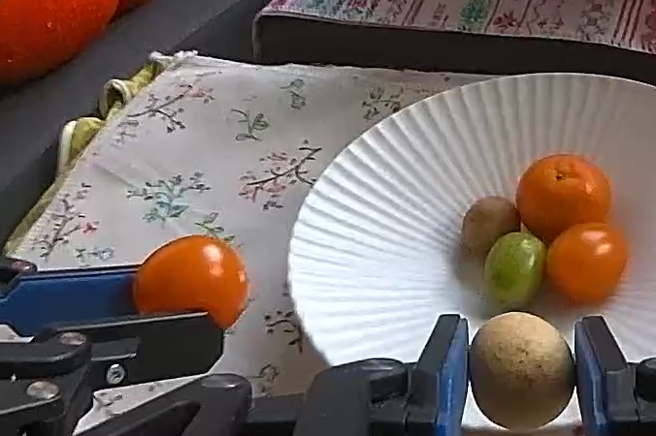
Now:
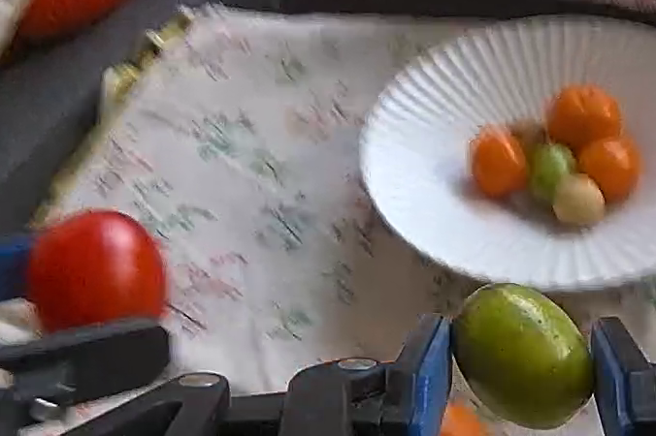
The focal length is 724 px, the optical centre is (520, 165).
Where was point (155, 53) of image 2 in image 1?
[120, 102]
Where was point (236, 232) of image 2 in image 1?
hidden
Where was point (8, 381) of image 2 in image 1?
on the gripper
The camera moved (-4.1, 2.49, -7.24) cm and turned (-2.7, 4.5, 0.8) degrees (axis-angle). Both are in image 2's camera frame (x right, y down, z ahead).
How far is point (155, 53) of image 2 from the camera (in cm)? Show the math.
In image 1: (120, 102)
Lens distortion: too large to triangulate
Depth ≈ 52.0 cm
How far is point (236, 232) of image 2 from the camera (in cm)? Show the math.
In image 1: hidden, so can't triangulate
Depth ≈ 40.1 cm
